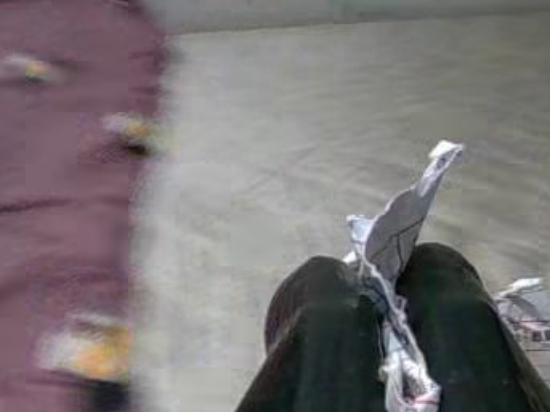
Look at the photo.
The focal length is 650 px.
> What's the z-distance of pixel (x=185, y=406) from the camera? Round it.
0.52 m.
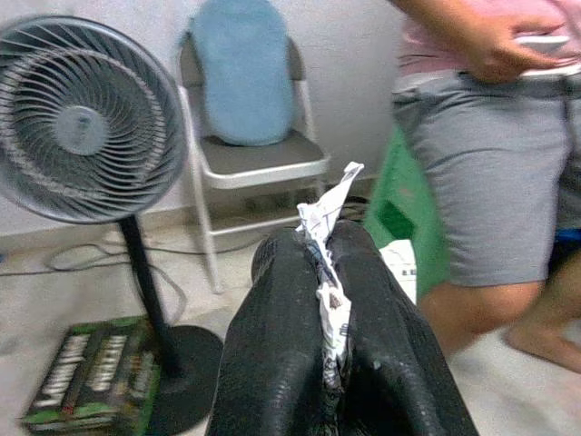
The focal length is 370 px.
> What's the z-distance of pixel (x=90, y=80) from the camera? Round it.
0.46 m.
